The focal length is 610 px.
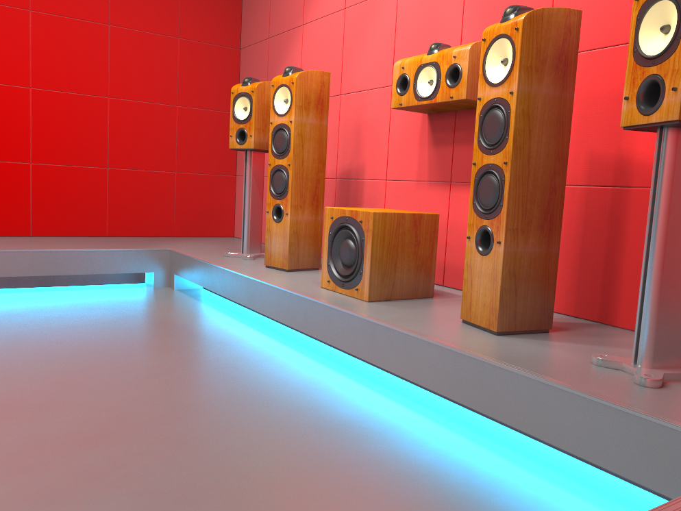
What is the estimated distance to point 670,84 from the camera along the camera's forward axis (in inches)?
57.0

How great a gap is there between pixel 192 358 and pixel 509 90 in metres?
1.52

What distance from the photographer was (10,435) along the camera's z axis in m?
1.59

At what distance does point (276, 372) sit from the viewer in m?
2.25

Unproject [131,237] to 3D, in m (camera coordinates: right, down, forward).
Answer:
(-1.55, -0.14, 4.53)

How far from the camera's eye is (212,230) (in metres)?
4.89

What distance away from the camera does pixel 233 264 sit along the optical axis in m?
3.34

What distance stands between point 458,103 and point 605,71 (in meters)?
0.60

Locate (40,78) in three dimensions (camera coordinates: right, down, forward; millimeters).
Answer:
(-2018, -1192, 4096)

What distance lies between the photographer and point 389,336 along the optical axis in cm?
201

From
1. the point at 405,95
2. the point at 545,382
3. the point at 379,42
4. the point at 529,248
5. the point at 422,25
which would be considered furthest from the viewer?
the point at 379,42

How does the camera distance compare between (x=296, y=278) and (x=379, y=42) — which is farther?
(x=379, y=42)

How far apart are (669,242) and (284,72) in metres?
2.13

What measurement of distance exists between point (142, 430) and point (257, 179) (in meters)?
2.18

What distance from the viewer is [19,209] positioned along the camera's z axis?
13.5 ft

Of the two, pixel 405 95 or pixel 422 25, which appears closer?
pixel 405 95

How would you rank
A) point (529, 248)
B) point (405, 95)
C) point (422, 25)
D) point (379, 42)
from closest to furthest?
1. point (529, 248)
2. point (405, 95)
3. point (422, 25)
4. point (379, 42)

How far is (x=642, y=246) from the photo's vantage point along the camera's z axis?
2.10 m

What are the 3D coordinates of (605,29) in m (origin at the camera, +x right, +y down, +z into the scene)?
(0.96, -0.82, 2.20)

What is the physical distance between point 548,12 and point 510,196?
1.89ft

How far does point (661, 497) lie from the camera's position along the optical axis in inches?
57.0

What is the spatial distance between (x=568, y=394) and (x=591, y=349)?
17.8 inches

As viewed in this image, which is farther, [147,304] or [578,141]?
[147,304]
